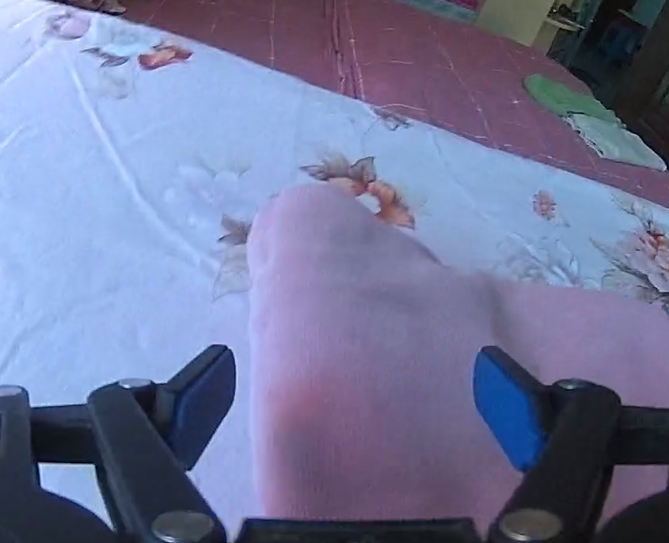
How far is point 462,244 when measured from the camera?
0.385 m

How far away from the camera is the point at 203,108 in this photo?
38.7 cm

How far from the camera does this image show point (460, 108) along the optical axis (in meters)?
1.250

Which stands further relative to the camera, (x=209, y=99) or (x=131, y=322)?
(x=209, y=99)

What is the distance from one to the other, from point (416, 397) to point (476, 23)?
2.624 m

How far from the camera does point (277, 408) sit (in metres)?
0.197

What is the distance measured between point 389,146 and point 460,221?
0.281ft

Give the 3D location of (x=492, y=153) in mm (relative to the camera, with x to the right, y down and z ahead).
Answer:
(140, -104, 502)

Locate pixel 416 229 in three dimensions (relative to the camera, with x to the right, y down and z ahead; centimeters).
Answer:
(5.2, -2.7, 37.8)

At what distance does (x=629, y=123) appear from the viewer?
3365mm

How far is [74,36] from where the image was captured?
382 millimetres

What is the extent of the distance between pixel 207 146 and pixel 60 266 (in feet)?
0.463

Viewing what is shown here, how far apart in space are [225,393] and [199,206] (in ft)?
0.650

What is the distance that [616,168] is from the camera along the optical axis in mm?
1329

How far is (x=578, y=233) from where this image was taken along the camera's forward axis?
454mm

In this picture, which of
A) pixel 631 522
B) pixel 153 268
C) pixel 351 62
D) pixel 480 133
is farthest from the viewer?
pixel 351 62

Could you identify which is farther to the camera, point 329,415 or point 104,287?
point 104,287

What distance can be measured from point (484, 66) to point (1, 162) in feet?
5.186

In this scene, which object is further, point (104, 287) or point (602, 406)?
point (104, 287)

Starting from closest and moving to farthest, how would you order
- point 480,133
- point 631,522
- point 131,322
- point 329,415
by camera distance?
point 631,522 → point 329,415 → point 131,322 → point 480,133

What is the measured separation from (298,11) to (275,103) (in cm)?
135.9

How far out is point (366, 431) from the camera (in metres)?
0.193

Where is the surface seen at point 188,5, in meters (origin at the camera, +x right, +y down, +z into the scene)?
(-0.394, -0.692, 1.409)
